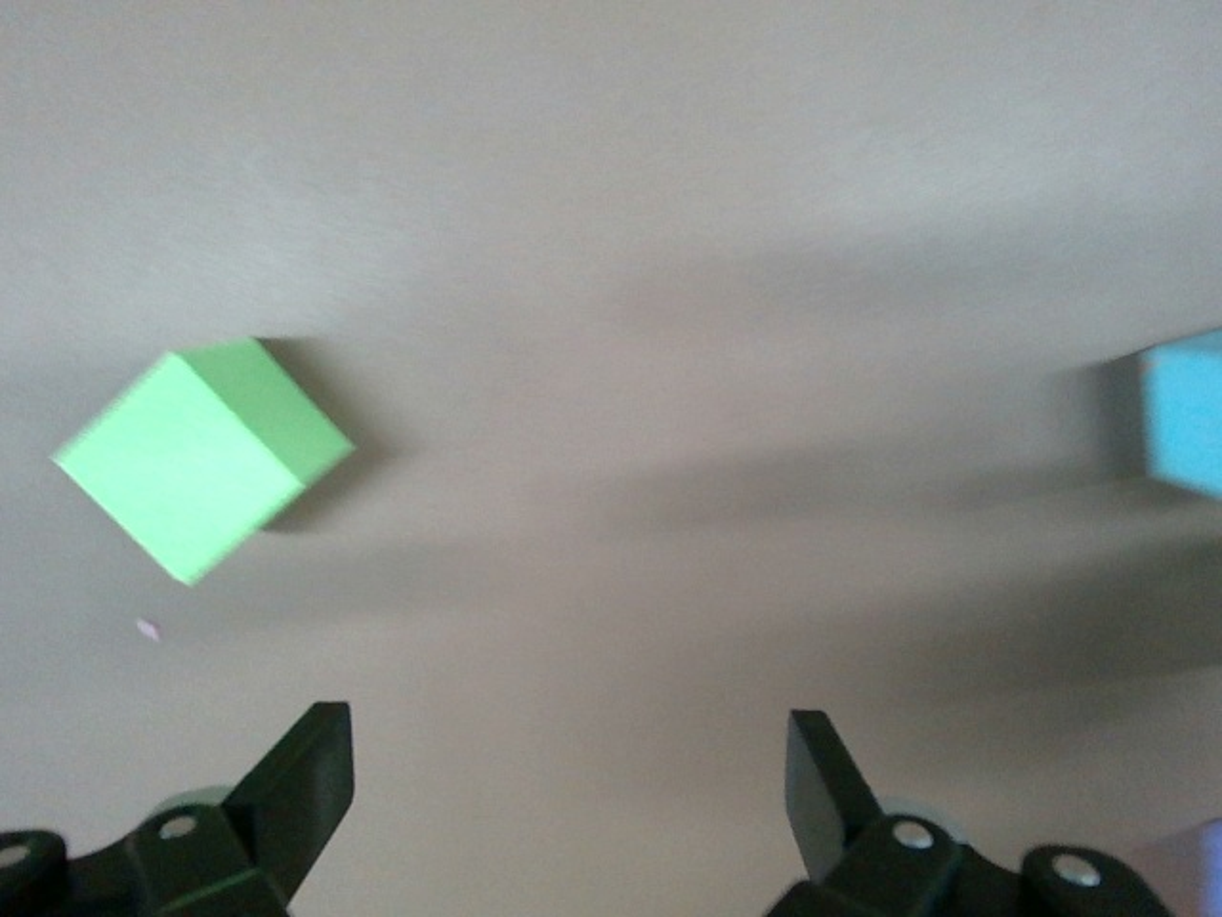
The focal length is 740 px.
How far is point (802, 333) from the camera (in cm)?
31.5
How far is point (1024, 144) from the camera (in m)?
0.301
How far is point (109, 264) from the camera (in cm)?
29.7
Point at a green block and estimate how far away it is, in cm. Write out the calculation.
Location: (214, 440)
Edge pixels: (121, 525), (287, 376)
Apparent size = √((287 − 121)² + (525 − 376)²) = 223 px
Actual size ≈ 8.2 cm
Depth = focal length × actual size ÷ apparent size = 740 × 8.2 ÷ 223 = 27.2 cm
